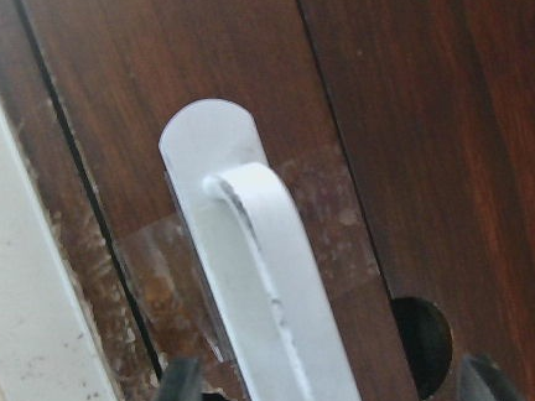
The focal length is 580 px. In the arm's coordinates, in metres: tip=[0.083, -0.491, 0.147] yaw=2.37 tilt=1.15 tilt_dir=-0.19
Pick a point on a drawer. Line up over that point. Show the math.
Drawer: pixel (415, 120)
Where the gripper would land: (329, 368)
Error right in the picture: about -0.056 m (measured in the arm's xy plane; from this camera angle, the point appears right of the landing spot)
Error up in the picture: about 0.029 m
Picture right, in the arm's axes = (cos(yaw), sin(yaw)) = (cos(2.37), sin(2.37)) = (-0.717, 0.697)
Picture up, in the arm's axes = (-sin(yaw), cos(yaw)) = (-0.697, -0.717)
Move = error right * picture right + error up * picture up = -0.056 * (-0.717, 0.697) + 0.029 * (-0.697, -0.717) = (0.020, -0.060) m
Goal = tip + move = (0.083, -0.491) + (0.020, -0.060) = (0.103, -0.551) m
Length of the move = sqrt(0.020^2 + (-0.060)^2) = 0.063 m
Already lined up (within 0.02 m)? 0.063 >= 0.02, so no
